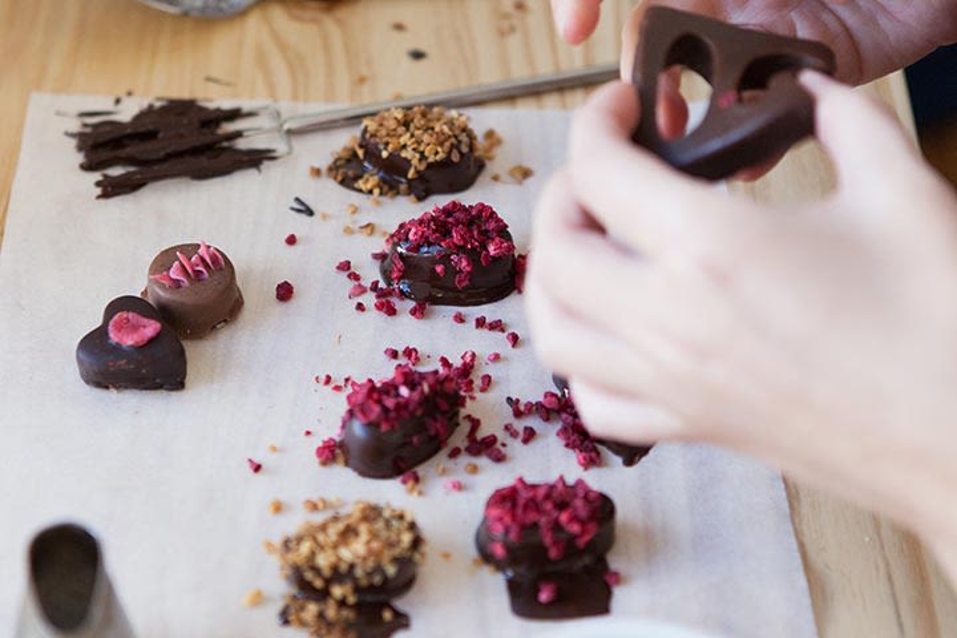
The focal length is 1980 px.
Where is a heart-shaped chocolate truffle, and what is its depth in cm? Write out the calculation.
Location: (132, 350)
Opposite edges: (80, 340), (185, 359)
Size in pixels = √((185 - 80)² + (359 - 340)²) = 107 px
Real size ≈ 3.0 cm
Distance from the camera = focal length × real size / size in pixels = 1980 × 3.0 / 107 = 55.5 cm
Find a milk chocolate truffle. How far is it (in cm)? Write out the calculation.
Location: (410, 154)
Opposite edges: (328, 166), (477, 146)
Size in pixels = √((477 - 328)² + (166 - 146)²) = 150 px
Real size ≈ 4.7 cm
Distance from the camera = focal length × real size / size in pixels = 1980 × 4.7 / 150 = 62.0 cm
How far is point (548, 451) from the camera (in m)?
0.557
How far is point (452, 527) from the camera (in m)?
0.538
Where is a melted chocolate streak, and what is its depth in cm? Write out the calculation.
Location: (165, 145)
Opposite edges: (83, 153), (271, 150)
Size in pixels = √((271 - 83)² + (153 - 150)²) = 188 px
Real size ≈ 6.0 cm
Distance from the camera = focal length × real size / size in pixels = 1980 × 6.0 / 188 = 63.2 cm
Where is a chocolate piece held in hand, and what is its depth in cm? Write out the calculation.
Location: (735, 95)
Opposite edges: (634, 63), (812, 116)
Size in pixels = √((812 - 634)² + (116 - 63)²) = 186 px
Real size ≈ 4.7 cm
Distance from the camera = focal length × real size / size in pixels = 1980 × 4.7 / 186 = 50.0 cm
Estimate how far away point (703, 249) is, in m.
0.436
